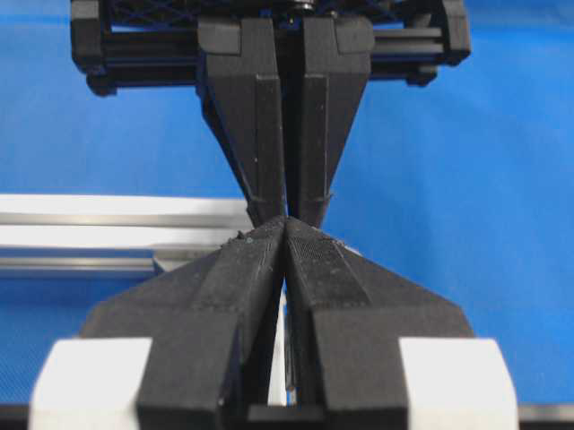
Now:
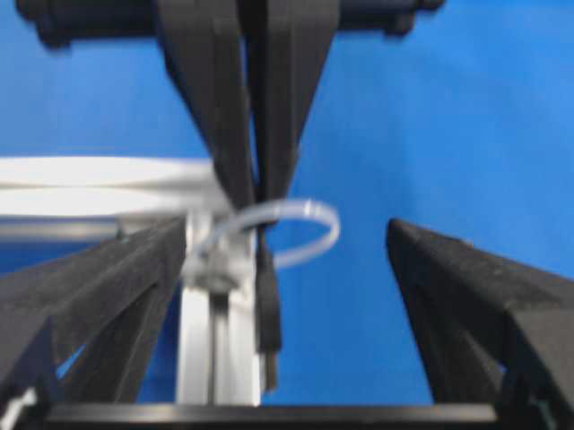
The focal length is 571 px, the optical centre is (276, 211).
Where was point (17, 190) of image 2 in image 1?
[55, 225]
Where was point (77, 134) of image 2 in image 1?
[110, 171]
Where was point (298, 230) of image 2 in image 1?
hidden
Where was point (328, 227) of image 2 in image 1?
hidden
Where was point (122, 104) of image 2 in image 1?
[153, 142]
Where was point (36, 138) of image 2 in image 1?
[70, 173]
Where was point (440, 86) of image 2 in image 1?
[459, 129]
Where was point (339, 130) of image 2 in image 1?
[361, 171]
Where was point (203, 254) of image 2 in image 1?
hidden
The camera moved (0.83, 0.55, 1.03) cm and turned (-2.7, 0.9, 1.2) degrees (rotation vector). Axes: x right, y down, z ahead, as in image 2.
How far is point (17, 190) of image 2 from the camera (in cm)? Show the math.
Match in image 1: (55, 225)
Lens distortion: small
With the camera's turn undone = (55, 225) rotated by (2.7, -0.9, -1.2) degrees = (45, 203)
Parallax in x = 45 - 17 = 28 px
Pixels from centre = 45 - 276 = -231 px
Depth = (focal length · move right - pixels from centre · move ahead) / parallax = (571 · 0.83 - (-231) · 1.03) / 28 = (473.93 - (-237.93)) / 28 = 711.86 / 28 = 25.4 cm
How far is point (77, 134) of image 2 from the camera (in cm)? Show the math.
Match in image 1: (110, 171)
Lens distortion: small
With the camera's turn undone = (110, 171) rotated by (2.7, -0.9, -1.2) degrees = (98, 147)
Parallax in x = 98 - 77 = 21 px
Pixels from centre = 98 - 276 = -178 px
Depth = (focal length · move right - pixels from centre · move ahead) / parallax = (571 · 0.83 - (-178) · 1.03) / 21 = (473.93 - (-183.34)) / 21 = 657.27 / 21 = 31.3 cm
